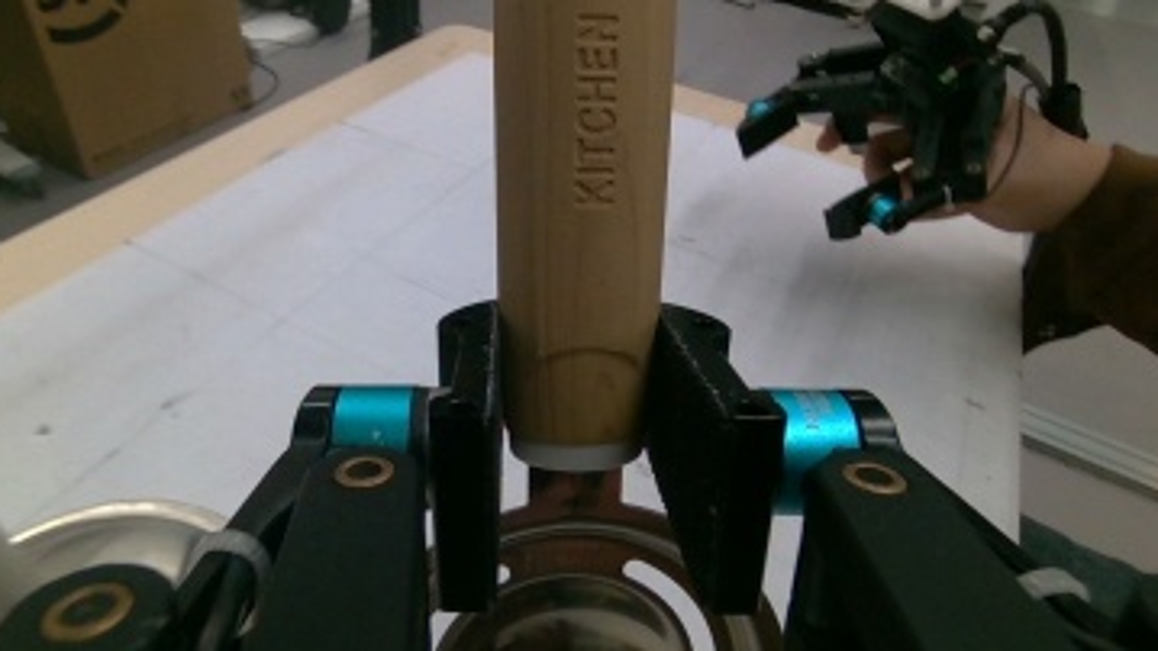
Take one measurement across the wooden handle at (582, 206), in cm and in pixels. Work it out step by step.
Physical size ≈ 2.1 cm
Edges: (498, 206), (662, 206)
Size in the image = 662 - 498 = 164 px
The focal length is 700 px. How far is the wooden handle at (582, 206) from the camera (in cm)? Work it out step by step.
Distance = focal length × physical size / size in the image = 700 × 2.1 / 164 = 9.0 cm
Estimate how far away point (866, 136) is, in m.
0.437
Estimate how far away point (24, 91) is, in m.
1.532
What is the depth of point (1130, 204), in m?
0.387
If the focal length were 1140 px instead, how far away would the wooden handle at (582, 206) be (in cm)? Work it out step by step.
Distance = focal length × physical size / size in the image = 1140 × 2.1 / 164 = 14.6 cm
